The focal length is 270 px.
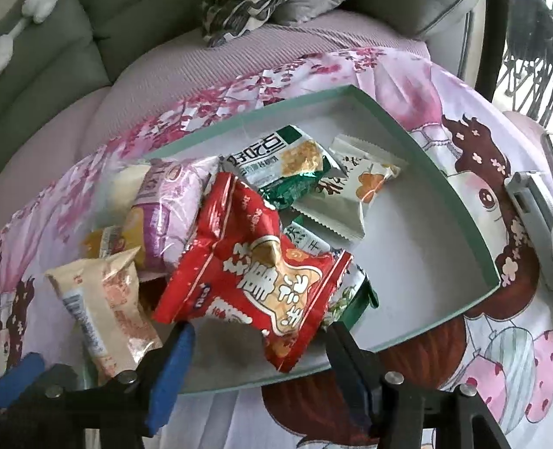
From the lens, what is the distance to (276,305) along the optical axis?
0.106 meters

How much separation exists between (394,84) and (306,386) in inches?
13.35

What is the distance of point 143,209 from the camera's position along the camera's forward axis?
15.4 centimetres

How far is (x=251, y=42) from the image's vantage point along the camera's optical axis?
42.7 centimetres

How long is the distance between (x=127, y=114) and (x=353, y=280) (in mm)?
481

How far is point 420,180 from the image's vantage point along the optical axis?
188 mm

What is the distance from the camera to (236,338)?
0.531 ft

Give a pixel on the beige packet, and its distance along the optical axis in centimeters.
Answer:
[109, 304], 11.8 centimeters

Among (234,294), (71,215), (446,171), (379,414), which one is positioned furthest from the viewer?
(71,215)

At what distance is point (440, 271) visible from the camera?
0.153 m

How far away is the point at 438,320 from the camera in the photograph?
0.137m

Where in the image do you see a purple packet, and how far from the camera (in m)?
[165, 205], 0.156 m

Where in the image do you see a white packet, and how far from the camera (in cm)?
(361, 183), 18.1 cm

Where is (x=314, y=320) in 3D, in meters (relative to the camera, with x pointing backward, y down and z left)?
(-0.123, 0.046, -0.019)

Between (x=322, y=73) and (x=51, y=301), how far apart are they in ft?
1.474

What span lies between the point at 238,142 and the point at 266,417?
246mm

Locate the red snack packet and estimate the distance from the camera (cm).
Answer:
(257, 270), 10.7 cm

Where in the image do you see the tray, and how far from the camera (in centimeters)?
[460,218], 15.2 centimeters

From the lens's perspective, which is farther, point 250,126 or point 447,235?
point 250,126

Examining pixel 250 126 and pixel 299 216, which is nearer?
pixel 299 216

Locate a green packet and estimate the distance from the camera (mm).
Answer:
(283, 162), 170 mm

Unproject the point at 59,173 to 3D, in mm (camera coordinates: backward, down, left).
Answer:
(-432, -128, 464)

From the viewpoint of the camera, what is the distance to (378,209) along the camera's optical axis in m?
0.189
